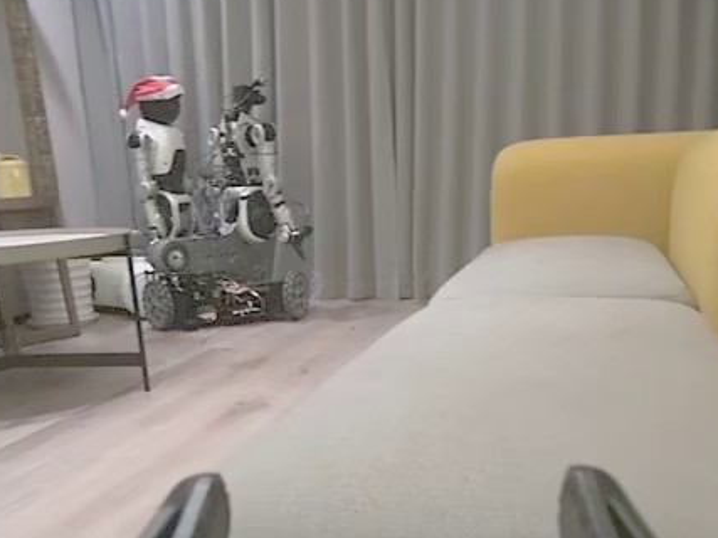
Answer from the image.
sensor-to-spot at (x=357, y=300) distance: 3.98 meters
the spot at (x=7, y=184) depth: 3.24 meters
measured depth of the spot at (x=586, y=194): 2.80 meters
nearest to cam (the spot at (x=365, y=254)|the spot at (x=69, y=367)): the spot at (x=69, y=367)
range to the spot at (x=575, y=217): 2.82 meters
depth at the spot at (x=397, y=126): 3.87 meters
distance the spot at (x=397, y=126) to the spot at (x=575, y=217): 1.27 meters
